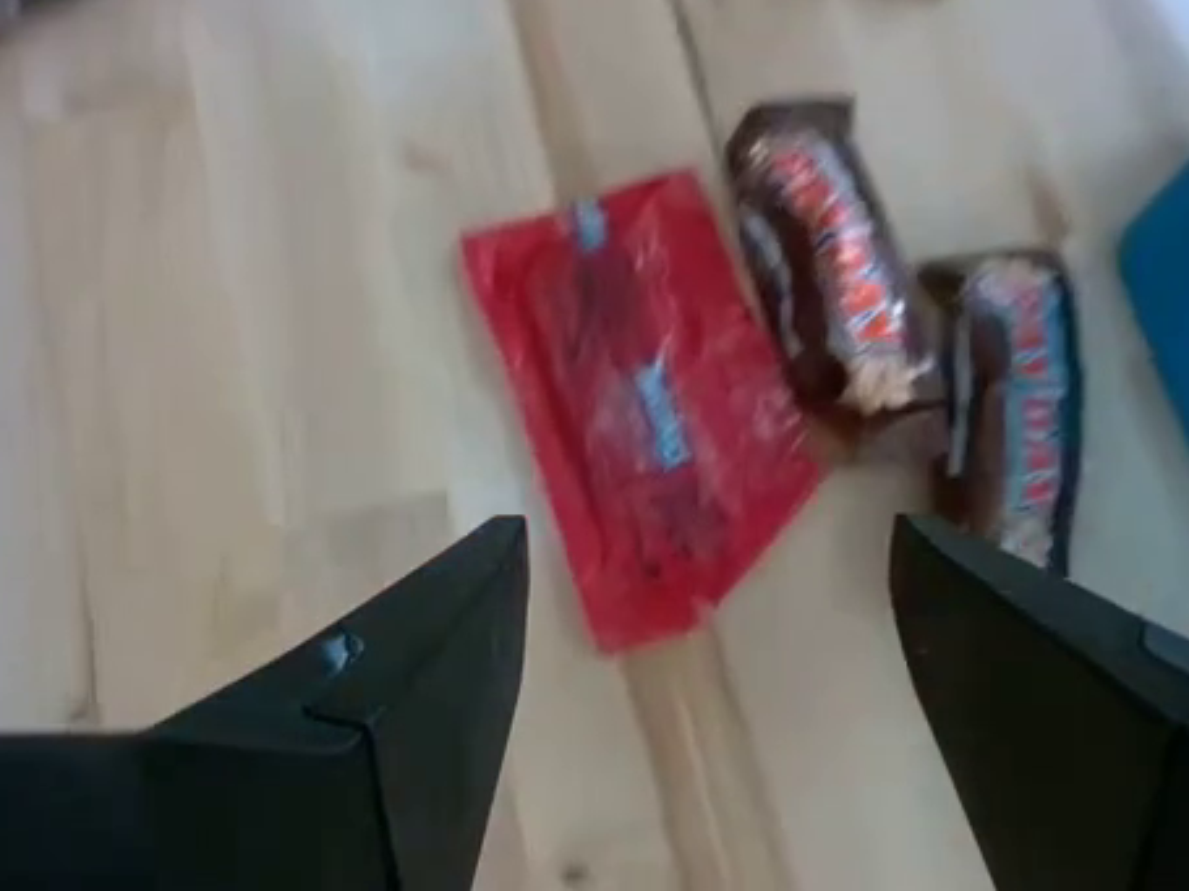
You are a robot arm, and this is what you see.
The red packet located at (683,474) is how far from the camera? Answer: Around 20.1 cm.
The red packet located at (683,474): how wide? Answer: Around 6.2 cm.
